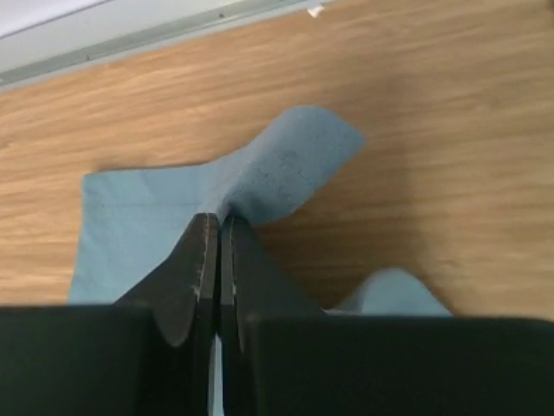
Q1. Find which of the surface at (119, 17) and the surface at (381, 220) lies farther from the camera.
A1. the surface at (119, 17)

Q2. So how far is the surface at (96, 244) from the surface at (295, 102)?
A2. 125 mm

Q3. Which one is less deep in the scene, the surface at (295, 102) or the surface at (45, 257)?
A3. the surface at (295, 102)

Q4. how far away is the surface at (85, 43) from the camera in this shot
A4. 293 mm

Q5. From this vantage point, how far off is the surface at (96, 244)?
A5. 274 mm

Q6. From where this photo was taken, how far away is the surface at (21, 141)?
A6. 295 mm

Q7. If I drew a straight line from the surface at (381, 220) to the surface at (119, 17), how long would it be?
A7. 176 mm

